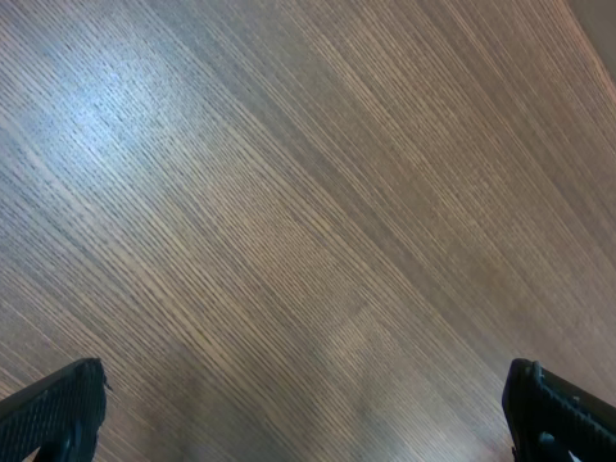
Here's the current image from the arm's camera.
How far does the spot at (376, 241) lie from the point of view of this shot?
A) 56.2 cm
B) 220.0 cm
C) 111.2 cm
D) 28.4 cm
D
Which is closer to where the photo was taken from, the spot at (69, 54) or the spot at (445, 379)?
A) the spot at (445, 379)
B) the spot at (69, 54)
B
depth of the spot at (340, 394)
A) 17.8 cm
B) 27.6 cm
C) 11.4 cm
B
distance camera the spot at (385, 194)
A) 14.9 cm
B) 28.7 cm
B
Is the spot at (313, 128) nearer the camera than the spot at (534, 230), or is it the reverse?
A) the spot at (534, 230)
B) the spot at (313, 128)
B
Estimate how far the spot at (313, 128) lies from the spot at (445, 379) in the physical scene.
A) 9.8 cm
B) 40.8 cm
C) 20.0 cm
C
